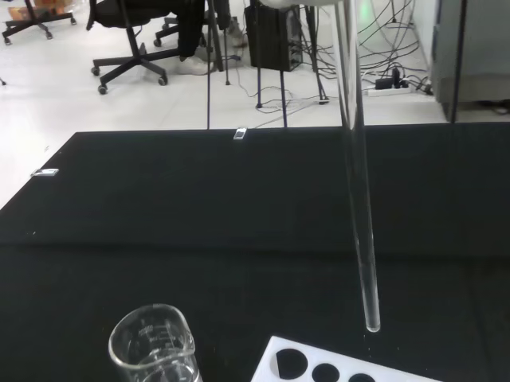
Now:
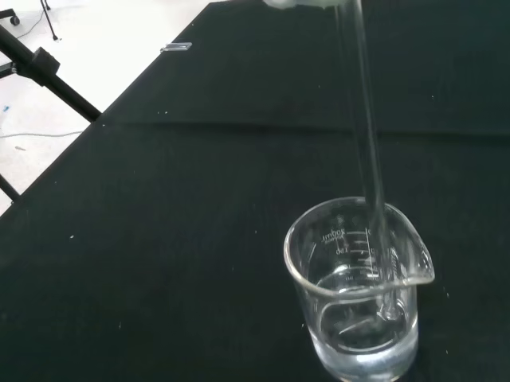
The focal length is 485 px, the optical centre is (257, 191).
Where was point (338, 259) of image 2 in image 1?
[151, 345]
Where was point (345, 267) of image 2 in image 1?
[157, 350]
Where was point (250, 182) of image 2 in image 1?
[101, 290]
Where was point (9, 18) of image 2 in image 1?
out of view
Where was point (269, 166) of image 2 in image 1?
[117, 276]
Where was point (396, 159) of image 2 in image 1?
[206, 266]
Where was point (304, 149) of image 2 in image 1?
[144, 261]
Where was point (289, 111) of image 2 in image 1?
[135, 230]
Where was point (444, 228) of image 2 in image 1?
[230, 315]
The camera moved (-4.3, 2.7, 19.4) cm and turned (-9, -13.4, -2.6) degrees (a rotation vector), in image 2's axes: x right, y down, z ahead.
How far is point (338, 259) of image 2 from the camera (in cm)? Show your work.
Same point in image 1: (151, 345)
Lens distortion: small
With the camera's turn undone = (151, 345) rotated by (9, 13.4, 2.6) degrees = (263, 259)
Shift in x = 263 - 338 = -75 px
Pixels from centre = 263 - 257 = 6 px
Depth = (focal length × move right - pixels from centre × move ahead) / shift = (485 × (-4.3) - 6 × 19.4) / (-75) = (-2085.5 - 116.4) / (-75) = -2201.9 / (-75) = 29.4 cm
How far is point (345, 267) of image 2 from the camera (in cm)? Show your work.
Same point in image 1: (157, 350)
Lens distortion: small
With the camera's turn undone = (157, 350) rotated by (9, 13.4, 2.6) degrees = (269, 265)
Shift in x = 269 - 345 = -76 px
Pixels from centre = 269 - 257 = 12 px
Depth = (focal length × move right - pixels from centre × move ahead) / shift = (485 × (-4.3) - 12 × 19.4) / (-76) = (-2085.5 - 232.8) / (-76) = -2318.3 / (-76) = 30.5 cm
